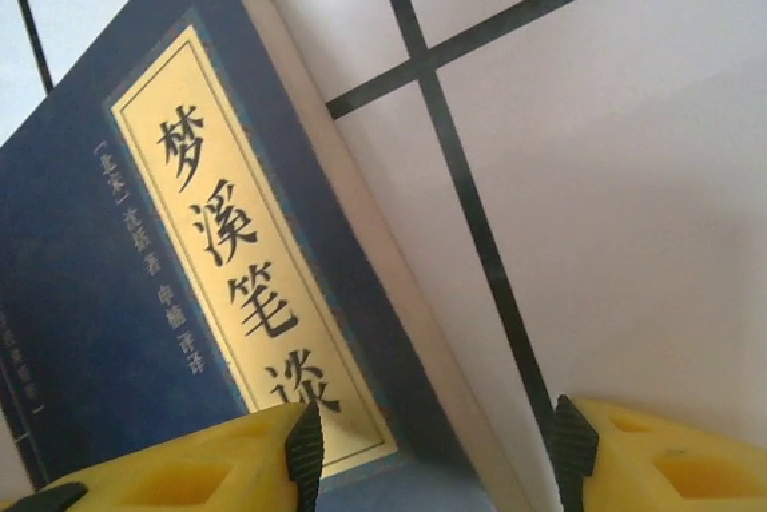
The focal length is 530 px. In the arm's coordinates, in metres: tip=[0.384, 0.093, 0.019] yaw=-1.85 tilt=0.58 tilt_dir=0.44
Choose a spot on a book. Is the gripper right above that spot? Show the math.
Book: pixel (161, 282)
Where the gripper would land: (438, 429)
Offset right in the image ~ -0.066 m
Offset up in the image ~ 0.024 m
Image right, in the arm's axes = (cos(yaw), sin(yaw)) = (cos(-1.85), sin(-1.85)) = (-0.276, -0.961)
Image up, in the arm's axes = (-sin(yaw), cos(yaw)) = (0.961, -0.276)
Move = offset right * image right + offset up * image up = -0.066 * (-0.276, -0.961) + 0.024 * (0.961, -0.276) = (0.041, 0.057) m
Target = tip + move = (0.384, 0.093) + (0.041, 0.057) = (0.425, 0.150) m
Length of the move = sqrt(0.041**2 + 0.057**2) = 0.070 m
Lined up (within 0.02 m)? 0.070 >= 0.02, so no
